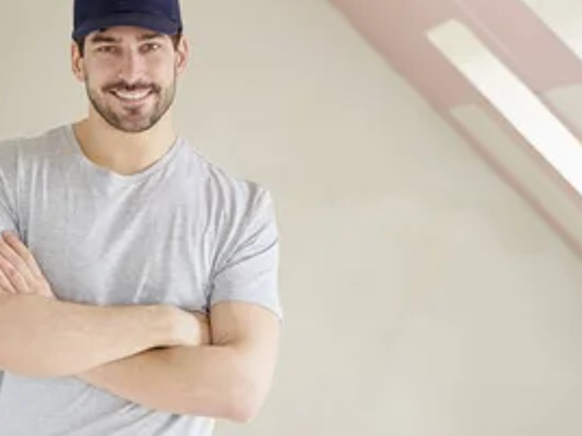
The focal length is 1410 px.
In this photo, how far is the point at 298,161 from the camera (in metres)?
6.15

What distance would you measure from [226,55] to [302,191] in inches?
26.6

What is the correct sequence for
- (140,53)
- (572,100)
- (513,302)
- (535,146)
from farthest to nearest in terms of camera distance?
(513,302)
(535,146)
(572,100)
(140,53)

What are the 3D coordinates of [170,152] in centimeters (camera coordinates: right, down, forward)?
(-18, -10, 215)

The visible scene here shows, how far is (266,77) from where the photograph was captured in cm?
611

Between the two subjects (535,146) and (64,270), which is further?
(535,146)

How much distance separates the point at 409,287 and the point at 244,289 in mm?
4106

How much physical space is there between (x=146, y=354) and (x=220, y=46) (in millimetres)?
4134

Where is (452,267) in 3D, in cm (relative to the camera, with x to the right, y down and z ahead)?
(70, 22, 623)

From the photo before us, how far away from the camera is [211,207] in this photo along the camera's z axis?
7.02ft

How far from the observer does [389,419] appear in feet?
20.4

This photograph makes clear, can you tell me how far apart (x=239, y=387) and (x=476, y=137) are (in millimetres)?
4003

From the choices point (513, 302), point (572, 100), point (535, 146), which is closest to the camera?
point (572, 100)

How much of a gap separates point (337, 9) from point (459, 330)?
4.89 feet

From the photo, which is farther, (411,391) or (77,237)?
(411,391)

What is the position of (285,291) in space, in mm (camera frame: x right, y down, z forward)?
(-24, 321, 6172)

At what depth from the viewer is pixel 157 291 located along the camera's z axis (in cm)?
210

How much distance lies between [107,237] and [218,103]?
4022mm

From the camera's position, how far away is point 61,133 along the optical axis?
2163 millimetres

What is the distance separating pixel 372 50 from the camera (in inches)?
243

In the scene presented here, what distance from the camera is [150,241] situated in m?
2.10

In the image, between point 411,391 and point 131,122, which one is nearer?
point 131,122

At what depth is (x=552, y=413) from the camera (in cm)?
628
